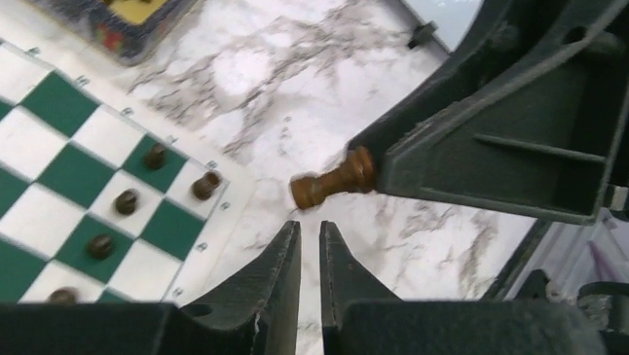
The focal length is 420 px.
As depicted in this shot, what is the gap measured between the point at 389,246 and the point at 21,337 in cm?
39.9

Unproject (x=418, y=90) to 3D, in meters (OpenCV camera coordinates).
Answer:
(0.042, -0.035, 0.171)

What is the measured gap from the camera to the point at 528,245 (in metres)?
0.531

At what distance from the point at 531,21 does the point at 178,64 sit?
0.280 metres

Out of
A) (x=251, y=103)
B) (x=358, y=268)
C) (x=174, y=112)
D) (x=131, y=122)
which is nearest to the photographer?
(x=358, y=268)

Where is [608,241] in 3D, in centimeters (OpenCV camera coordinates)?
(45.7, 10.0, 63.2)

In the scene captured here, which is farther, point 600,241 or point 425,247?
point 600,241

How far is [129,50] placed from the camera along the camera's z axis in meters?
0.321

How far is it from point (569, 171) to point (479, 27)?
0.244 feet

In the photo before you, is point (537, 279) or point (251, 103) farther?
point (537, 279)

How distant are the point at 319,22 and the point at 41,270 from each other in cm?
35.0

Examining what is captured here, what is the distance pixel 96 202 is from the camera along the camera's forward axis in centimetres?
29.6

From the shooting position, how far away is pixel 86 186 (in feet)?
0.971

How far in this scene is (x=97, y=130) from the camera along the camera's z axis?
0.312 meters

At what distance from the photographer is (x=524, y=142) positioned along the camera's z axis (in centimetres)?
14.2

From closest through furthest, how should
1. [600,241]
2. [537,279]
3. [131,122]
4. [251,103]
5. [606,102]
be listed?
[606,102] → [131,122] → [251,103] → [537,279] → [600,241]

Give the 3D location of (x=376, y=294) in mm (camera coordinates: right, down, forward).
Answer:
(12, 23, 83)

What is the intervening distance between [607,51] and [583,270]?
550 mm

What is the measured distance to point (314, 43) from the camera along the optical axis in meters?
0.452

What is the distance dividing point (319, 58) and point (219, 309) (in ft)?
1.324

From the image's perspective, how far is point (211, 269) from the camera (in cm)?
32.2

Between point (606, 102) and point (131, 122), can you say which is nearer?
point (606, 102)

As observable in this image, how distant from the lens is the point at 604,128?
0.467ft
